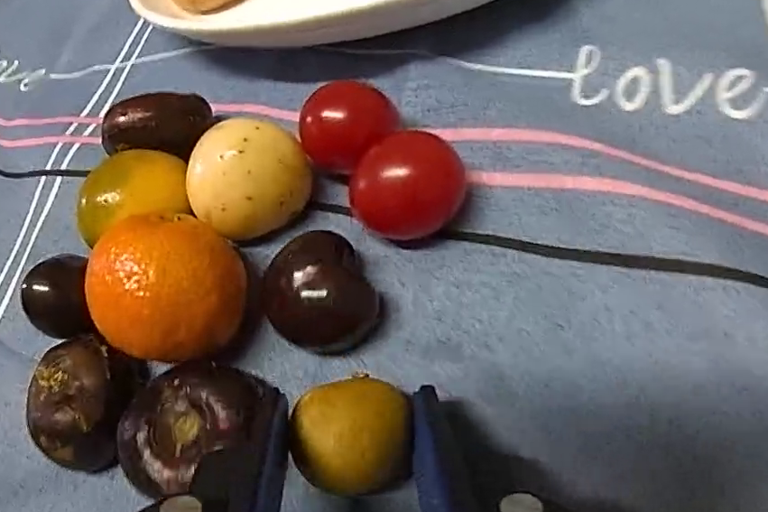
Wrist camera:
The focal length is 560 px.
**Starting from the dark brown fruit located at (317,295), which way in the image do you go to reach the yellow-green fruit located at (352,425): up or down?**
Down.

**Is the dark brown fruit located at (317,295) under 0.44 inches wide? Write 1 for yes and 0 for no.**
0

